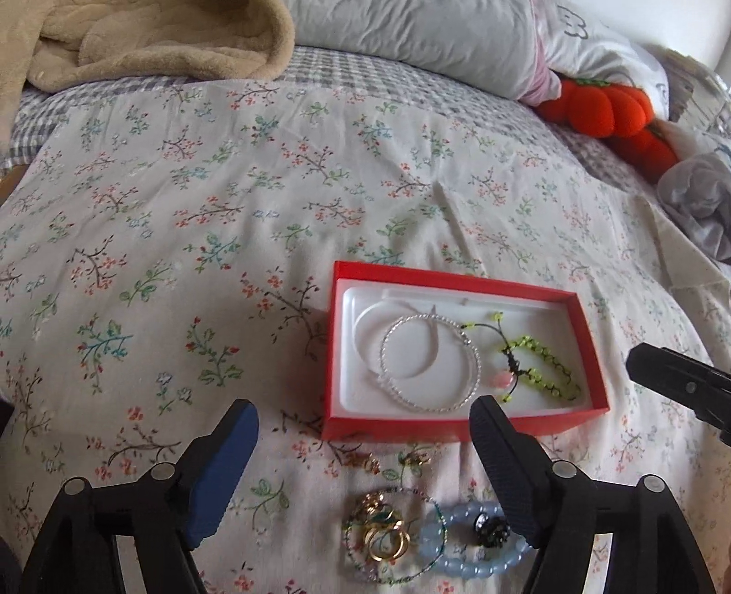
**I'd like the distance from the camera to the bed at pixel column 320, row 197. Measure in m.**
0.317 m

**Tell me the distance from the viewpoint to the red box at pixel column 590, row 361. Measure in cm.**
19.3 cm

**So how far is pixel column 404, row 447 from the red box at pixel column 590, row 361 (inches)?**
5.5 in

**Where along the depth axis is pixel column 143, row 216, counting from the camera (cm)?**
23.9 cm

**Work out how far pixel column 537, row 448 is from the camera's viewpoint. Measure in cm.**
8.0 cm

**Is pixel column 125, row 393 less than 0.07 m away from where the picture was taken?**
nope

